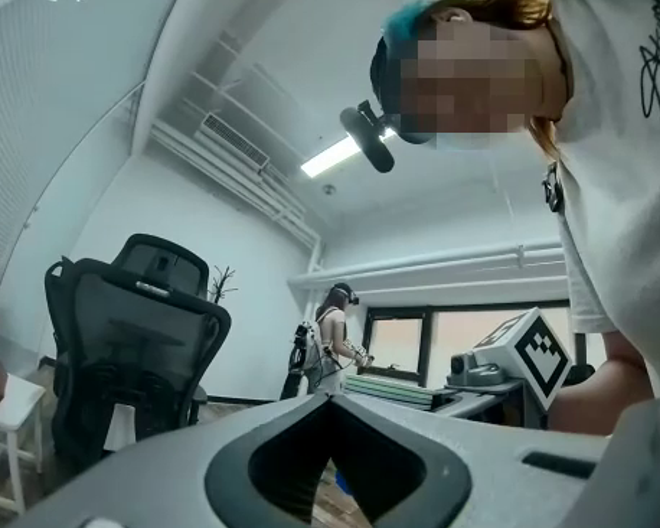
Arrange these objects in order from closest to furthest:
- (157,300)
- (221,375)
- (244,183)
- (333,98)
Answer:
1. (157,300)
2. (333,98)
3. (221,375)
4. (244,183)

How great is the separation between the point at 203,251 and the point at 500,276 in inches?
137.53

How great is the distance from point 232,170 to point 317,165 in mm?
1190

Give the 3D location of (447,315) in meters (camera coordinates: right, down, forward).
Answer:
(1.434, 0.607, 2.401)

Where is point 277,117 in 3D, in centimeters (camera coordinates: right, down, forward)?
(-67.4, -190.4, 251.8)

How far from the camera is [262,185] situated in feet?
9.883

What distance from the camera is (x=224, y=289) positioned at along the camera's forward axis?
276.1 cm

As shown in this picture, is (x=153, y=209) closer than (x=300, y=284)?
Yes

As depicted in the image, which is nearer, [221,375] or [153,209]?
[153,209]

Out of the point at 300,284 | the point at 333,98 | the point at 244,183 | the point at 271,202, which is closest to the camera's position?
the point at 333,98

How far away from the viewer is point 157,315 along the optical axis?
1.777 ft

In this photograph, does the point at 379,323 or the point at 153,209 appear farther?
the point at 379,323

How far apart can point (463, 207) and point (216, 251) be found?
3.363 m

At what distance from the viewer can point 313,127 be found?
258.7 centimetres

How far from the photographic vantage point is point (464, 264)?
185.5 centimetres

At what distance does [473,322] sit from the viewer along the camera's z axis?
7.035 feet

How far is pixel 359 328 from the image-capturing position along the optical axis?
10.346ft

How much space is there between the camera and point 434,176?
274.2 cm

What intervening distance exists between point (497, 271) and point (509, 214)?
882 mm

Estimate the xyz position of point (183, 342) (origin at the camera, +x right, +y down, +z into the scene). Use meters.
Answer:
(-0.468, 0.243, 0.587)

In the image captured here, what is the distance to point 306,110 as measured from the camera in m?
2.392

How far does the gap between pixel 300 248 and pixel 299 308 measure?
42.48 inches

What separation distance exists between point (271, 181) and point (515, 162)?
130.62 inches
